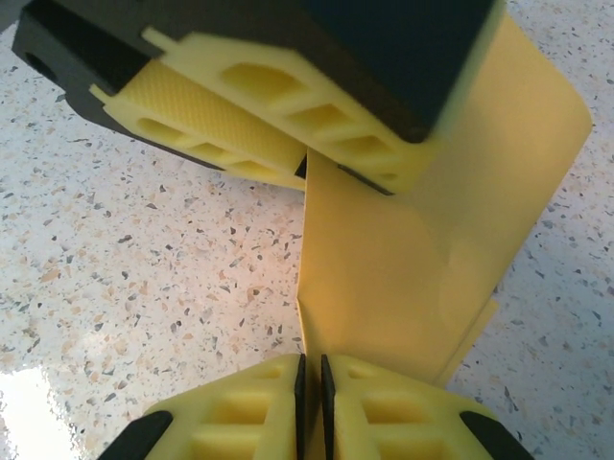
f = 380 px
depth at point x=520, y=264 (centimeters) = 12.7
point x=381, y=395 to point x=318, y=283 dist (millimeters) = 43
